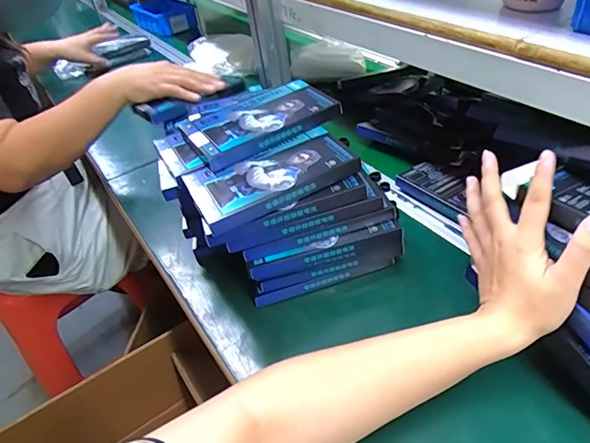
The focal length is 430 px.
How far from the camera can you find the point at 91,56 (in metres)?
1.207

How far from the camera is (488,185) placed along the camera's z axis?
0.374 metres

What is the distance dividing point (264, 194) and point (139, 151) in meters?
0.443

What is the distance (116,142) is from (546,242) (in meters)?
0.655

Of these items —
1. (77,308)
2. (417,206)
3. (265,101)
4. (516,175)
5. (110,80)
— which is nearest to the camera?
(516,175)

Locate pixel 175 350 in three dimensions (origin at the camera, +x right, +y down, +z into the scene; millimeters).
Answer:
(-198, 213, 729)

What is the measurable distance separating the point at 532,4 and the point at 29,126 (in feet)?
2.322

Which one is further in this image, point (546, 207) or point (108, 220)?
point (108, 220)

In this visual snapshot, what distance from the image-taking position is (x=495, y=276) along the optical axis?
35.9 cm

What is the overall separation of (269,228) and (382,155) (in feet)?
1.155

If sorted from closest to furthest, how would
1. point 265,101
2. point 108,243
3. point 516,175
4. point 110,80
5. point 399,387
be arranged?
point 399,387, point 516,175, point 265,101, point 110,80, point 108,243

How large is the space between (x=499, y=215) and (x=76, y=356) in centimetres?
140.8

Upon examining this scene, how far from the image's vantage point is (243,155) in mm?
461

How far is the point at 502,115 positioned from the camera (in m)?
0.526

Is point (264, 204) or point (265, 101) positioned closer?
point (264, 204)

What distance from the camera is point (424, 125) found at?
2.106 feet

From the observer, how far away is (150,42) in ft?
3.938

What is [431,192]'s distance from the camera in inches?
21.83

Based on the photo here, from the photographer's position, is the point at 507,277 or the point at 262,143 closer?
the point at 507,277

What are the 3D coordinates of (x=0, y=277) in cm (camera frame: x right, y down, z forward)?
(-55.1, 10.5, 85.3)

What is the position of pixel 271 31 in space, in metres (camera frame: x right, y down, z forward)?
(-0.035, -0.298, 0.675)

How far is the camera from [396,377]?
334 mm

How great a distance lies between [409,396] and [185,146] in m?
0.359
